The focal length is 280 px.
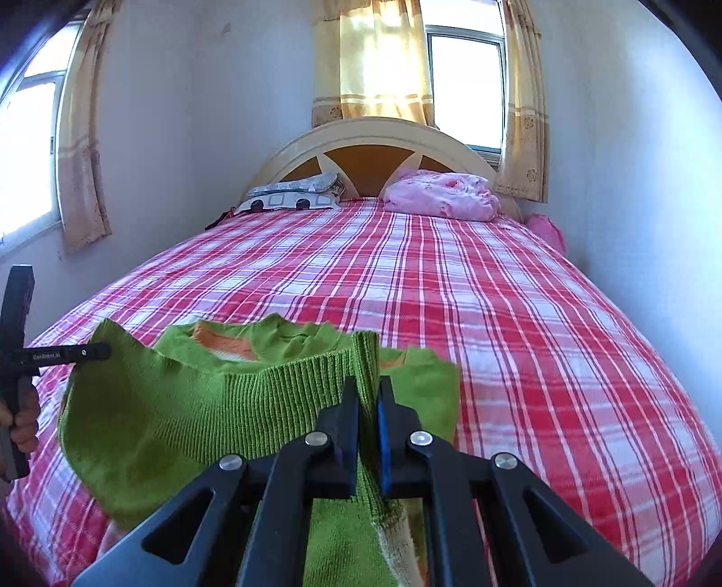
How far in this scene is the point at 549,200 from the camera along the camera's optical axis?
4.535 ft

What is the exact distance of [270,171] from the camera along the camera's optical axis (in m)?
1.615

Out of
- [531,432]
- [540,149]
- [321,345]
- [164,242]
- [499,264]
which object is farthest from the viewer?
[164,242]

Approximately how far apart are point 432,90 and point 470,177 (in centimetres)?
68.9

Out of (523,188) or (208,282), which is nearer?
(208,282)

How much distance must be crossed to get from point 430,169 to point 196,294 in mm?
1431

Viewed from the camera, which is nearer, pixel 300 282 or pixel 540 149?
pixel 300 282

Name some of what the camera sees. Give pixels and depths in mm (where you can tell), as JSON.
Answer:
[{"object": "hem", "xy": [289, 389]}, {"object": "patterned pillow", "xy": [293, 197], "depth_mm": 1382}, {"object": "wooden headboard", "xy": [375, 154], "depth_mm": 1467}]

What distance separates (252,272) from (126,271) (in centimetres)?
136.0

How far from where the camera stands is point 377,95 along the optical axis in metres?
1.306

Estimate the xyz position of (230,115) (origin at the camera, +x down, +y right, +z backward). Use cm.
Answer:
(-142.8, -97.1, -148.5)

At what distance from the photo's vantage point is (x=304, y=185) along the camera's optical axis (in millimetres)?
1373

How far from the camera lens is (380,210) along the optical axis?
1295mm

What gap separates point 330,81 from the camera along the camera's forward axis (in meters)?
1.282

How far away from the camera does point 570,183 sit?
1.292 metres

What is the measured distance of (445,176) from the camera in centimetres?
123.9

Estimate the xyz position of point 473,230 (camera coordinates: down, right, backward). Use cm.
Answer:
(-31.5, 43.0, -99.2)

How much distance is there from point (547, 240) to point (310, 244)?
4.035ft
